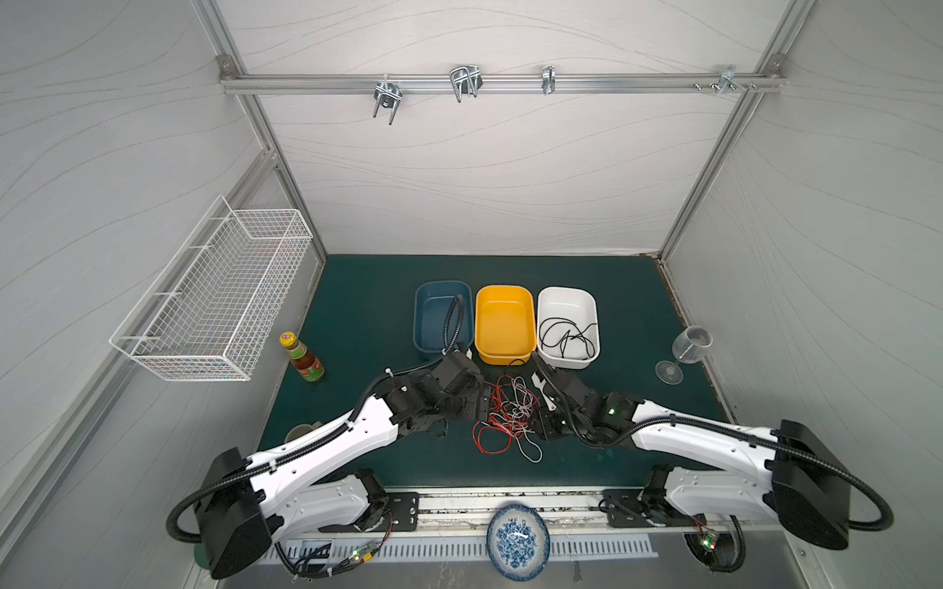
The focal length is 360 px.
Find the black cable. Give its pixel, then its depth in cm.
(581, 336), 103.3 cm
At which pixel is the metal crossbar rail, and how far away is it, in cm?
(375, 84), 78.7 cm
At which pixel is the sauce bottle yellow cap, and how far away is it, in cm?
(310, 368), 88.5 cm
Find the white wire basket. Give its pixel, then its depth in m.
(205, 315), 0.685 m
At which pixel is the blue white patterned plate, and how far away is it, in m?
(518, 538), 0.712 m
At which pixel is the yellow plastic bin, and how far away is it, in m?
(505, 325), 1.034 m
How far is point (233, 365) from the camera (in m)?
0.561
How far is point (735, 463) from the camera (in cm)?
46.4
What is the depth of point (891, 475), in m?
0.436
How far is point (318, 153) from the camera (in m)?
0.967
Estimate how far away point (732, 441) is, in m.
0.477
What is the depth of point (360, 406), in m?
0.504
